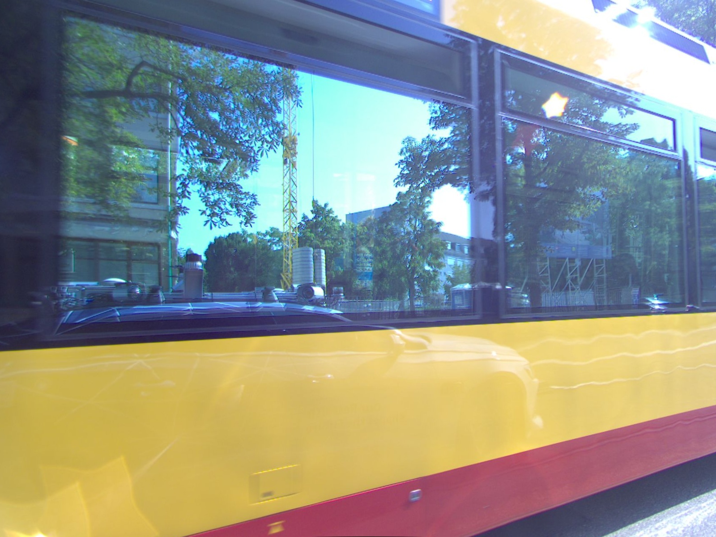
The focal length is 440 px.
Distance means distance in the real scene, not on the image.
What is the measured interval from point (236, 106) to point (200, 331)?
2.63 m

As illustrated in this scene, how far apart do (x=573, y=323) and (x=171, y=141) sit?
3375 mm

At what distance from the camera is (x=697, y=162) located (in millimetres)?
5239

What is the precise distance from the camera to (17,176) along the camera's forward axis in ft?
4.01

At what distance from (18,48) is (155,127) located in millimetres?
2296

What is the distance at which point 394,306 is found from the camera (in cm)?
194

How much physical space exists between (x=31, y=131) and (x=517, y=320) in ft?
6.66

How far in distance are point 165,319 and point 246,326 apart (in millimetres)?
966

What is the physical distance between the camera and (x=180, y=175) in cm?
384

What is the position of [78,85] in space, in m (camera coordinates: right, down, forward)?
(-0.86, -0.54, 1.39)

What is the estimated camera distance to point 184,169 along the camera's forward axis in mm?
3848

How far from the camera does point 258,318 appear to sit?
385 centimetres

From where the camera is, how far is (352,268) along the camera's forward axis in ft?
8.06

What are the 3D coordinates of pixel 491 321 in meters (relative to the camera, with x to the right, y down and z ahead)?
(0.63, 0.24, 2.08)

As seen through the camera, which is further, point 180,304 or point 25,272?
point 180,304

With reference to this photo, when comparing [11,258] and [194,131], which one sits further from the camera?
[194,131]

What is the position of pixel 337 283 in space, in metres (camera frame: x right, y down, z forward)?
(-0.12, 0.08, 2.51)

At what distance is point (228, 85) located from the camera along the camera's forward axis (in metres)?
1.55

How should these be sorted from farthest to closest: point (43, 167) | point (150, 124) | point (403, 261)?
point (150, 124)
point (403, 261)
point (43, 167)

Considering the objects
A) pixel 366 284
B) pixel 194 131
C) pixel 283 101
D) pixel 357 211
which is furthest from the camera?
pixel 357 211

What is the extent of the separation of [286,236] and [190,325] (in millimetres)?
2543

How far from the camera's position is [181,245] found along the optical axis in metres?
3.85

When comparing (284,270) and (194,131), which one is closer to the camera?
(284,270)
